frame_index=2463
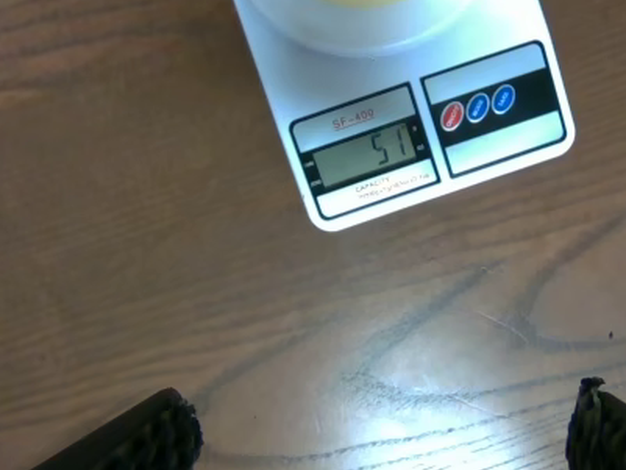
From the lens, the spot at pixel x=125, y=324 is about 307 millimeters away.
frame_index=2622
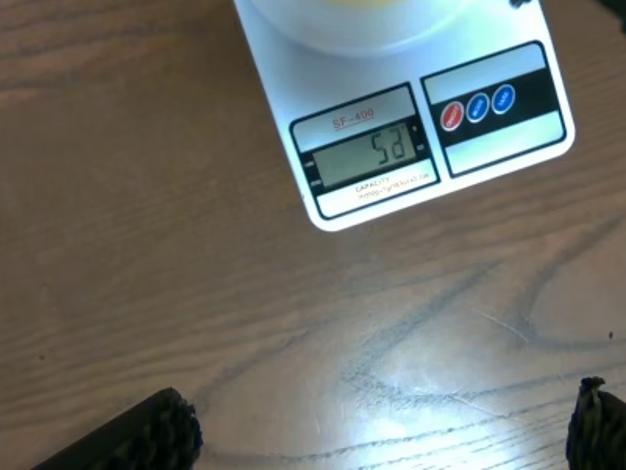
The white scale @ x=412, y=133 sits 266 millimeters from the camera.
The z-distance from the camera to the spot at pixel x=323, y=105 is 268 millimeters.
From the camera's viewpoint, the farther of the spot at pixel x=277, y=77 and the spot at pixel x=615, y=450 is the spot at pixel x=277, y=77.
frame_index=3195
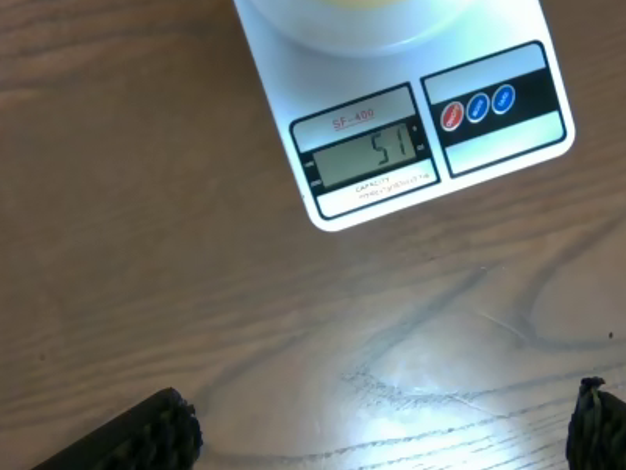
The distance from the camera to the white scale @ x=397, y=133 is 268 millimeters.
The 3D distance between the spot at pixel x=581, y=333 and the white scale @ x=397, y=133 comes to 155 millimeters.
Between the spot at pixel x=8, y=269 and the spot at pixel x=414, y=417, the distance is 248 millimeters.
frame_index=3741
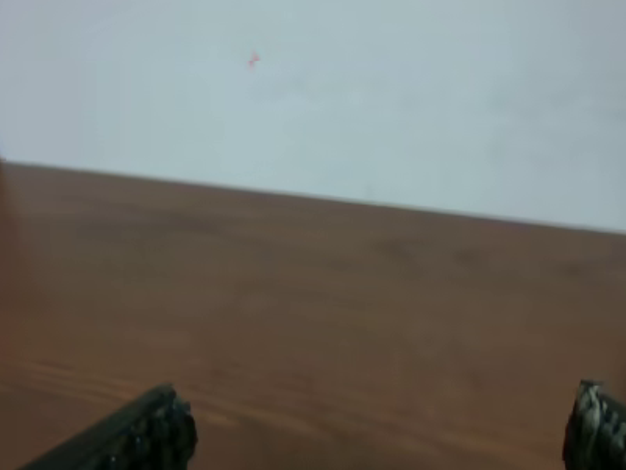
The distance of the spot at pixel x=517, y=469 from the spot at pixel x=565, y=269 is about 268 millimeters.
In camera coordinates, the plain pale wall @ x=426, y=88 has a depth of 547 millimeters.
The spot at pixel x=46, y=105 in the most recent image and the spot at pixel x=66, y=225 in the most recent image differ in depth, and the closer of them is the spot at pixel x=66, y=225 in the most recent image.
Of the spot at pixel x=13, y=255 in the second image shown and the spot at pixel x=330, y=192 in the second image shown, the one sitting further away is the spot at pixel x=13, y=255 in the second image shown.
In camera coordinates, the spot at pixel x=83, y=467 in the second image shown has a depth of 71 millimeters.
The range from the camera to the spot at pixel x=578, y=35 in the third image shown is 271 millimeters.
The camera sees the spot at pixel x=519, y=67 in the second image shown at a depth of 256 millimeters.
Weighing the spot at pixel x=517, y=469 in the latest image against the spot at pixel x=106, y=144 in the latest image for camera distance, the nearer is the spot at pixel x=517, y=469 in the latest image.
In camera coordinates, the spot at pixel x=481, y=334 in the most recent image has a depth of 415 millimeters.
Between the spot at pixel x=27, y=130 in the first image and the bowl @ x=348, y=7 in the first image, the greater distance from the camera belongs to the spot at pixel x=27, y=130 in the first image.
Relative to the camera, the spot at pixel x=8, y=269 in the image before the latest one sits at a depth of 315 millimeters.
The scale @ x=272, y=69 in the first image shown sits 269 millimeters from the camera.
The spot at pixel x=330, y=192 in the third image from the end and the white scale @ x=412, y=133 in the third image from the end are 54 millimeters apart.
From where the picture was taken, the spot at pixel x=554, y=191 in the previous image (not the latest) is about 273 millimeters away.
